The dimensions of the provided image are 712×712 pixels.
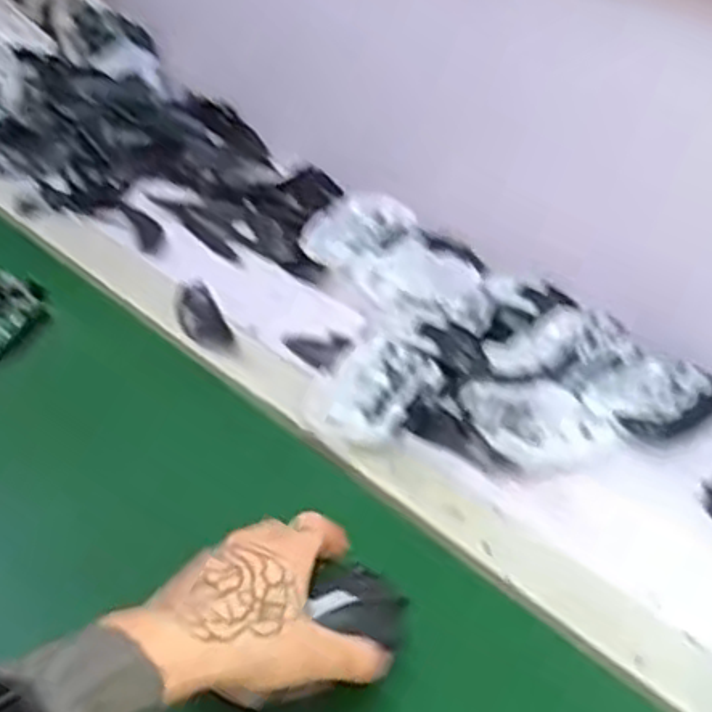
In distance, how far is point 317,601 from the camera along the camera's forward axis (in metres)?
0.509

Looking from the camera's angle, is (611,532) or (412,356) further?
(412,356)

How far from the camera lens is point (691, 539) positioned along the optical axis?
653 mm

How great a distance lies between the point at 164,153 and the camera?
3.401 ft

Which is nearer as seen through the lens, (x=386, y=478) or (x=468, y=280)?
(x=386, y=478)

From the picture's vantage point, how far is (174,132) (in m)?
1.047

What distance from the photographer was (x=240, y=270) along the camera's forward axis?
34.83 inches

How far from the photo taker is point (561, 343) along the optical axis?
782 millimetres

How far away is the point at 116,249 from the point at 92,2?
35.3cm

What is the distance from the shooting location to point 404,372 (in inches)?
29.10

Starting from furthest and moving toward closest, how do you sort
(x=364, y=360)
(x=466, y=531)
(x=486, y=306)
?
(x=486, y=306)
(x=364, y=360)
(x=466, y=531)

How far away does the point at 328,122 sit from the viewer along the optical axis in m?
1.072

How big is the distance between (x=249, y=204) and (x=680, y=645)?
57.4cm

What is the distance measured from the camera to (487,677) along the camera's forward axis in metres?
0.679

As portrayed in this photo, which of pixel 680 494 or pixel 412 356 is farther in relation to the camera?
pixel 412 356

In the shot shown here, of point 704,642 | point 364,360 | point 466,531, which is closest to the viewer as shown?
point 704,642

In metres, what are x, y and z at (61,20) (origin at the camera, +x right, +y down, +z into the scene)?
(-0.333, -0.380, 1.152)

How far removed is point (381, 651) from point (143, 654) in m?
0.132

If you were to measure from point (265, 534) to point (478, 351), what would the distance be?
12.59 inches

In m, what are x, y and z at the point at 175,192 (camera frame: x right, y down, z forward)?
(-0.176, -0.160, 0.989)

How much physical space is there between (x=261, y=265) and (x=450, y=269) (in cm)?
17.0

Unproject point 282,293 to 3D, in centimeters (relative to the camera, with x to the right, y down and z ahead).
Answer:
(-6.4, -5.4, 86.8)

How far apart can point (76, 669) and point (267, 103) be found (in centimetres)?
83.1
